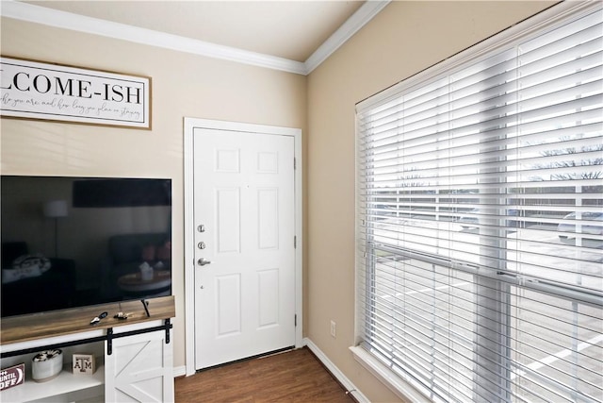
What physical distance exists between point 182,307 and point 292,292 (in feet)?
3.20

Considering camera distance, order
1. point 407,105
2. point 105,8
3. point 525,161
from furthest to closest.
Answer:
point 105,8 → point 407,105 → point 525,161

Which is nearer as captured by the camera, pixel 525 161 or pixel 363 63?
pixel 525 161

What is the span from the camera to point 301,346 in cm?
279

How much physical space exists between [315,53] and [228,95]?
843mm

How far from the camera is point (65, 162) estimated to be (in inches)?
80.7

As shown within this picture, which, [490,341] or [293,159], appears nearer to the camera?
[490,341]

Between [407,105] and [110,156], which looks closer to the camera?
[407,105]

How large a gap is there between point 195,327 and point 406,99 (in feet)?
7.60

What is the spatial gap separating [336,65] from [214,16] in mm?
960

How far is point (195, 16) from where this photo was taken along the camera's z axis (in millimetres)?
2021

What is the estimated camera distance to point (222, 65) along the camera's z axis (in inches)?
98.3

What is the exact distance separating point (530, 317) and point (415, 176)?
2.59 ft

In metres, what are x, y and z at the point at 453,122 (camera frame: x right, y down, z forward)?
(0.71, -0.37, 1.35)

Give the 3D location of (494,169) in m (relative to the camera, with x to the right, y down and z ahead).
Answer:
(0.80, -0.13, 1.20)

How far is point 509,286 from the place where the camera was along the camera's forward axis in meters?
1.16

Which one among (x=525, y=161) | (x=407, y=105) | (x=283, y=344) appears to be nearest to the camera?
(x=525, y=161)

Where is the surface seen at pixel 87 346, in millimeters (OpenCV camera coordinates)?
(-1493, 1011, 2010)

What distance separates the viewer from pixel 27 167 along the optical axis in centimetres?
196

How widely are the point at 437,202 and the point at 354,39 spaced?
1.35 metres

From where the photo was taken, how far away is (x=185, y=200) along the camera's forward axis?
2350 mm

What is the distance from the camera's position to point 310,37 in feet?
7.50

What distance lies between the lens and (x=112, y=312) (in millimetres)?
1867
